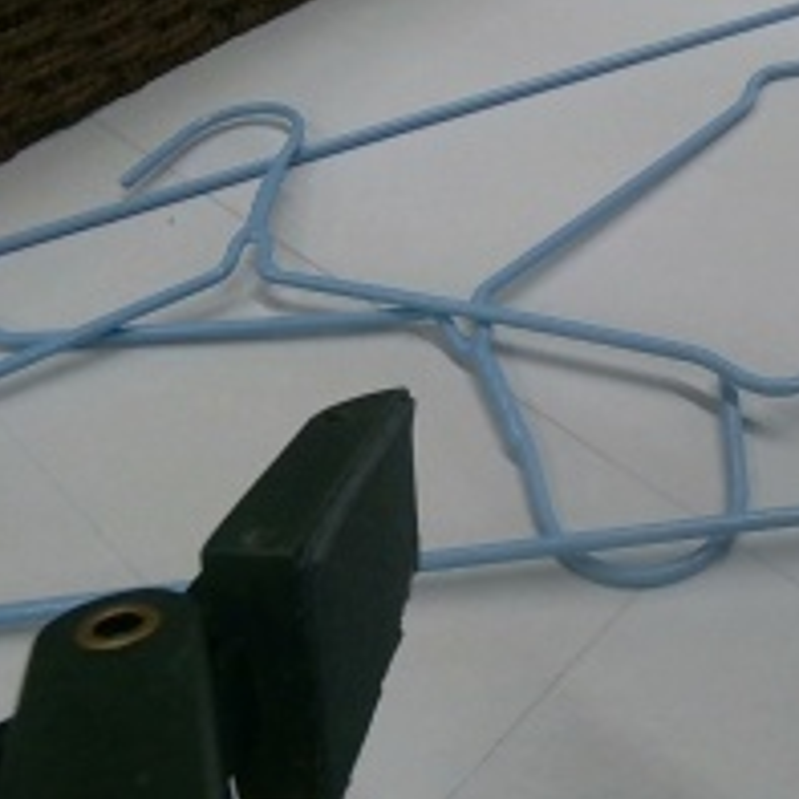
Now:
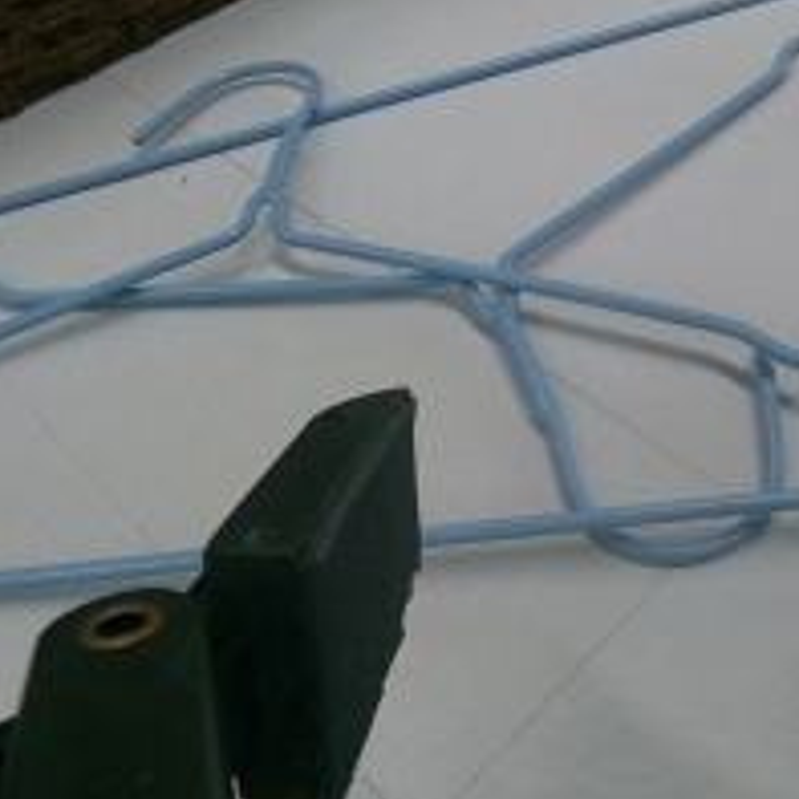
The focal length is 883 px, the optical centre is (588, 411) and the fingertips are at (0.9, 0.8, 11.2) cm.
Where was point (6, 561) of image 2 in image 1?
out of view
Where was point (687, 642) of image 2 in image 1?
[653, 662]
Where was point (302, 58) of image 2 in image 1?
[285, 99]
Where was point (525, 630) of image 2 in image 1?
[496, 653]
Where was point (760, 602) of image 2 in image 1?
[724, 621]
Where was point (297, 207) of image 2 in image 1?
[280, 245]
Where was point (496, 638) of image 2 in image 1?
[469, 661]
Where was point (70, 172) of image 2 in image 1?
[60, 216]
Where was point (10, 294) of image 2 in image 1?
[1, 335]
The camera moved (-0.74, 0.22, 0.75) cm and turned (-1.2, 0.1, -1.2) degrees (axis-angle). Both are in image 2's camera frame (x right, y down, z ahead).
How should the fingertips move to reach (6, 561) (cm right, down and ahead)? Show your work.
Match in image 1: out of view, so can't triangulate
Depth ≈ 19.3 cm
Right of the camera ≈ -12.9 cm
Down from the camera ≈ 3.3 cm
Offset = (right, down, depth) − fingertips = (-12.9, 3.3, 19.3) − (0.9, 0.8, 11.2) = (-13.8, 2.5, 8.1) cm
Is that point where the fingertips would close? no
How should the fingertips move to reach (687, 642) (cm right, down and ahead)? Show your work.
Match in image 1: (653, 662)
Lens distortion: small
Corrected for the turn = (653, 662) rotated by (1.2, -0.1, 1.2) degrees = (646, 643)
Shift in x = 646 − 687 = -41 px
Pixels from centre = 646 − 588 = 58 px
Depth = (focal length × move right − pixels from centre × move ahead) ÷ shift = (883 × (-0.74) − 58 × 0.75) ÷ (-41) = (-653.42 − 43.5) ÷ (-41) = -696.92 ÷ (-41) = 17.0 cm
Right of the camera = (x − centre x) × depth ÷ focal length = (687 − 588) × 17.0 ÷ 883 = 1.9 cm
Down from the camera = (y − centre y) × depth ÷ focal length = (642 − 411) × 17.0 ÷ 883 = 4.4 cm
Offset = (right, down, depth) − fingertips = (1.9, 4.4, 17.0) − (0.9, 0.8, 11.2) = (1.0, 3.6, 5.8) cm
Is that point where the fingertips would close? no
